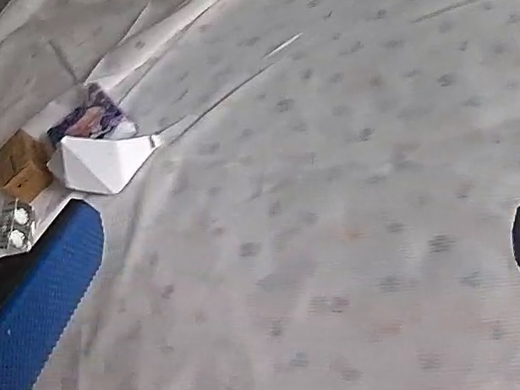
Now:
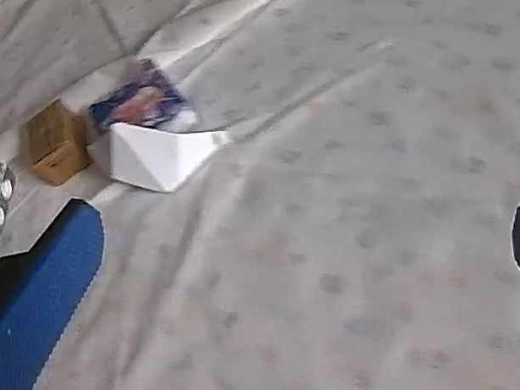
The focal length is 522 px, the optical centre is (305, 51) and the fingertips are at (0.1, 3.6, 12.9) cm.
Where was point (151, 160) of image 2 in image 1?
[97, 167]
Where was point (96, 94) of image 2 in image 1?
[52, 120]
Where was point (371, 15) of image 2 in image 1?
[279, 19]
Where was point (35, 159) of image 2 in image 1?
[4, 181]
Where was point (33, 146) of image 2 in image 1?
[1, 171]
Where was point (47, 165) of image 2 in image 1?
[15, 185]
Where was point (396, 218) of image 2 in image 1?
[298, 188]
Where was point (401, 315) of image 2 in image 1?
[305, 269]
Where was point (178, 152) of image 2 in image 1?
[119, 157]
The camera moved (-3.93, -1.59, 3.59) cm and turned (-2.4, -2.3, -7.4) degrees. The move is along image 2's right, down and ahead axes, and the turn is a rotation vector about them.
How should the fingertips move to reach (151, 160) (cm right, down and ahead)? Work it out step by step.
Match in image 1: (97, 167)
Lens distortion: large, but it has little effect on this depth
Corrected for the turn = (97, 167) rotated by (2.4, 2.3, 7.4) degrees = (111, 117)
Parallax in y = 117 - 160 = -43 px
Pixels from centre = 117 - 51 = 66 px
Depth = (focal length × move down - pixels from centre × move ahead) / parallax = (522 × (-1.59) - 66 × 3.59) / (-43) = (-829.98 - 236.94) / (-43) = -1066.92 / (-43) = 24.8 cm
Right of the camera ≈ -7.7 cm
Down from the camera ≈ 5.5 cm
From the fingertips = (right, down, depth) - fingertips = (-7.7, 5.5, 24.8) - (0.1, 3.6, 12.9) = (-7.8, 1.9, 11.9) cm
If I closed now, would that point be between the fingertips? no
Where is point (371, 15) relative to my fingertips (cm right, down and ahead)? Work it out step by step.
Match in image 1: (279, 19)
Lens distortion: small
Corrected for the turn = (279, 19) rotated by (2.4, 2.3, 7.4) degrees = (306, -5)
Parallax in x = 306 - 371 = -65 px
Pixels from centre = 306 - 305 = 1 px
Depth = (focal length × move right - pixels from centre × move ahead) / parallax = (522 × (-3.93) - 1 × 3.59) / (-65) = (-2051.46 - 3.59) / (-65) = -2055.05 / (-65) = 31.6 cm
Right of the camera = (x - centre x) × depth / focal length = (371 - 305) × 31.6 / 522 = 4.0 cm
Down from the camera = (y - centre y) × depth / focal length = (15 - 51) × 31.6 / 522 = -2.2 cm
From the fingertips = (right, down, depth) - fingertips = (4.0, -2.2, 31.6) - (0.1, 3.6, 12.9) = (3.9, -5.8, 18.7) cm
If I closed now, would that point be between the fingertips? no
